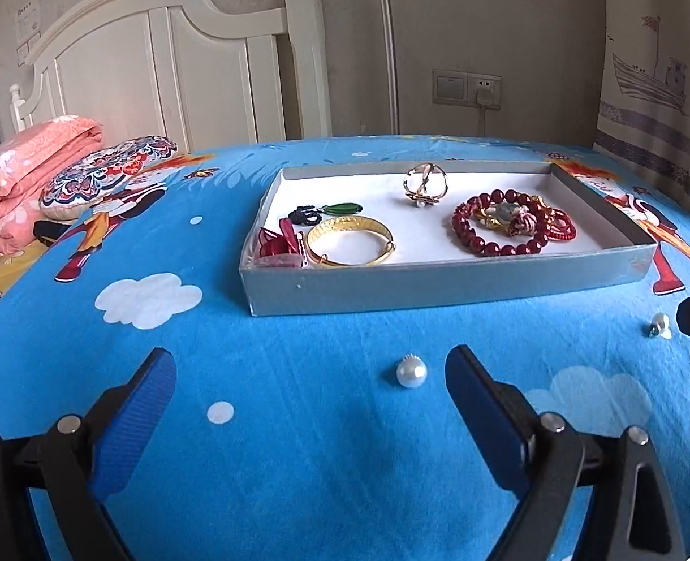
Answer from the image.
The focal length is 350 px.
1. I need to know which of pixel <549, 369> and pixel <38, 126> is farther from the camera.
pixel <38, 126>
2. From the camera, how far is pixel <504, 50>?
652 mm
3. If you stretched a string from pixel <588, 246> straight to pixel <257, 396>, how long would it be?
269 mm
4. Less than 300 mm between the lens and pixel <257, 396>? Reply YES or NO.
YES
